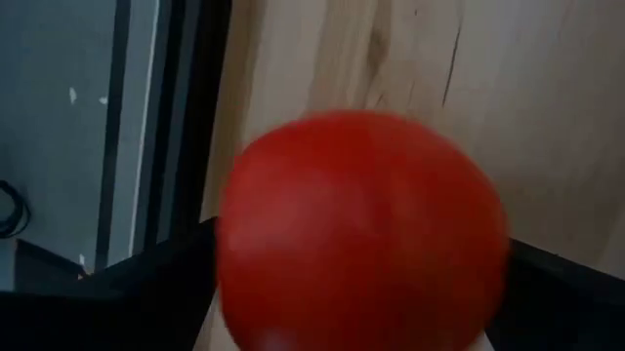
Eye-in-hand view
Operator: Compute the distance between the fingertips and the orange-red fruit. In inches, please. Digits only.
Robot: 1.8
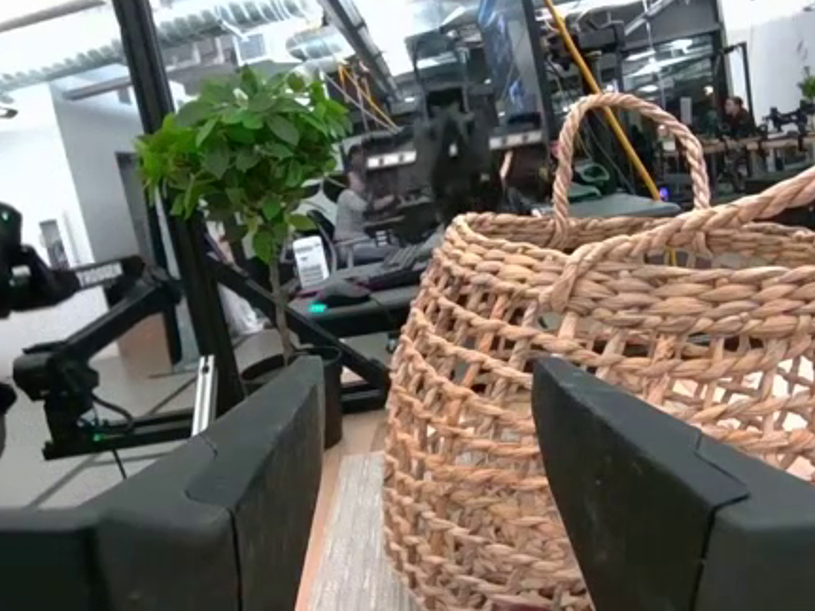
Operator: Compute the distance between the fingertips and the basket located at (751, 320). In inches, please. Digits only.
Robot: 8.1
